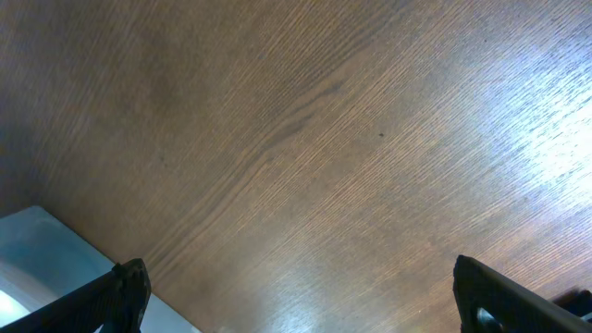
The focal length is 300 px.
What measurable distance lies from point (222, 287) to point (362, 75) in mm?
295

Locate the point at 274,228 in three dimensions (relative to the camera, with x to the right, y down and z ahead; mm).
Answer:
(-21, 68, 328)

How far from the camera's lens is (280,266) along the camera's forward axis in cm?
34.6

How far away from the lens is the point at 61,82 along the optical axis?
0.308 metres

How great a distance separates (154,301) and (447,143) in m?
0.396

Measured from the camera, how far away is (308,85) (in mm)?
269

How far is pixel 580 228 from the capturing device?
0.275 m

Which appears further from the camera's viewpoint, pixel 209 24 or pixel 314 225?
pixel 314 225

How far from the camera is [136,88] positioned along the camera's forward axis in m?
0.296

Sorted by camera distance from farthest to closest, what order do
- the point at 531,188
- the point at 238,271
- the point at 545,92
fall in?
the point at 238,271 > the point at 531,188 > the point at 545,92

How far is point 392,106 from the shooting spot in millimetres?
264

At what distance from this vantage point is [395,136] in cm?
27.3

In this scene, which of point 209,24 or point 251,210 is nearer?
point 209,24

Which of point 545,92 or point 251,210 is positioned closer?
point 545,92

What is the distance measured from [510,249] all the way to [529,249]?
17mm

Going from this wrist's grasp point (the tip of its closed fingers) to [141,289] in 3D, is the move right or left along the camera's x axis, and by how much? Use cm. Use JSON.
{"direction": "left", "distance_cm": 4.7}

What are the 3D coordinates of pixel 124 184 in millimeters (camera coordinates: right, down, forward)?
(-192, 22, 340)

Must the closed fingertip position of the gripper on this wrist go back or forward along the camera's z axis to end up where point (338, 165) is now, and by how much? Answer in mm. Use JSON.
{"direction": "forward", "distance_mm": 196}

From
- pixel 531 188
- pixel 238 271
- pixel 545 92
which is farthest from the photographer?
pixel 238 271

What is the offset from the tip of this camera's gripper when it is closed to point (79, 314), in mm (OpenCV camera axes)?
(-49, 0, -26)

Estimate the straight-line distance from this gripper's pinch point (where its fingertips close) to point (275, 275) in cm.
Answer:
27.4

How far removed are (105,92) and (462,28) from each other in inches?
13.12

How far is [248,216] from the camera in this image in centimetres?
32.8

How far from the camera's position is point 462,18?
0.232m

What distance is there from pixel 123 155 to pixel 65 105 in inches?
3.09

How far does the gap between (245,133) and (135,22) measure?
0.465ft

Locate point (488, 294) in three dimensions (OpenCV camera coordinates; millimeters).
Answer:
(49, 32, 74)
